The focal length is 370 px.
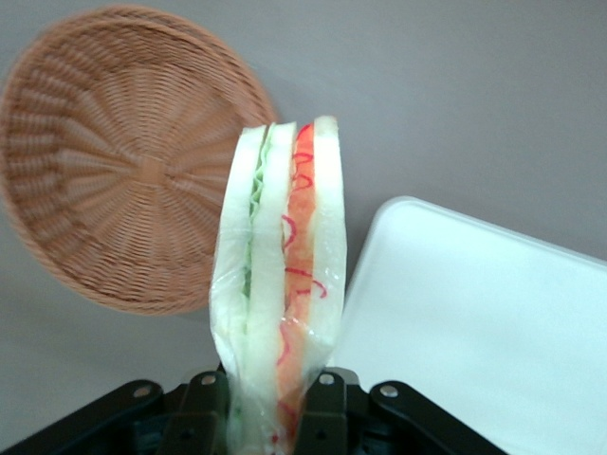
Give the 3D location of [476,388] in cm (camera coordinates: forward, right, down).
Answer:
(44.1, 20.6, 18.8)

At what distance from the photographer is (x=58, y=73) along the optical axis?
35.6 centimetres

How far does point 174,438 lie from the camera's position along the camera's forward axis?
0.084 m

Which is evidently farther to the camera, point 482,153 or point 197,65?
point 482,153

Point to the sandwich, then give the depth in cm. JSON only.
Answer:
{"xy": [282, 285], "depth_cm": 12.7}

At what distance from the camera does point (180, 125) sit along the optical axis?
381 millimetres

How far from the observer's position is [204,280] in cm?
39.3

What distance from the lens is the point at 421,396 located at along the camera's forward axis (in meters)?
0.107

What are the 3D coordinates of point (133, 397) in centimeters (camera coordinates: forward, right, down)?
(10.5, -5.0, 4.7)

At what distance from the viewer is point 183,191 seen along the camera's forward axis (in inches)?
15.58

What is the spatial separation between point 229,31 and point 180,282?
268 millimetres

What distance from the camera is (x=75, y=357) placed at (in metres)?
0.461

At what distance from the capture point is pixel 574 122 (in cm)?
37.8

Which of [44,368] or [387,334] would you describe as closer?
[387,334]

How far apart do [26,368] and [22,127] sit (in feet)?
1.003

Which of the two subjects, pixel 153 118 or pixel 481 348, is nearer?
pixel 153 118

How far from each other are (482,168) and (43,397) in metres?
0.606

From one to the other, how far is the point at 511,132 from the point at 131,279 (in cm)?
43.8
